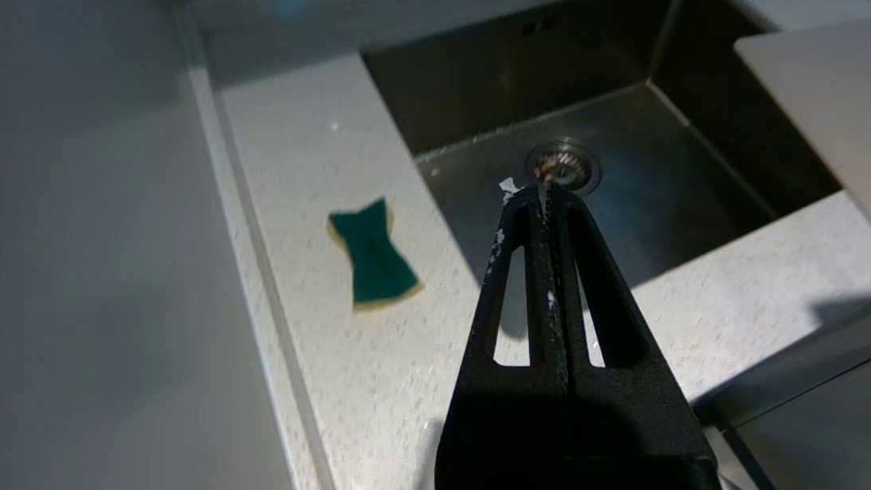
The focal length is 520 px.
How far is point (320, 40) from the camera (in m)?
0.616
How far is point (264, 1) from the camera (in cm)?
62.1
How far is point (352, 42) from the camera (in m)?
0.619
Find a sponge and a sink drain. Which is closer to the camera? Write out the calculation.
Sponge: pixel (386, 282), depth ≈ 44.3 cm
Sink drain: pixel (563, 166), depth ≈ 81.0 cm
Compare the depths: 44.3 < 81.0
Closer: sponge
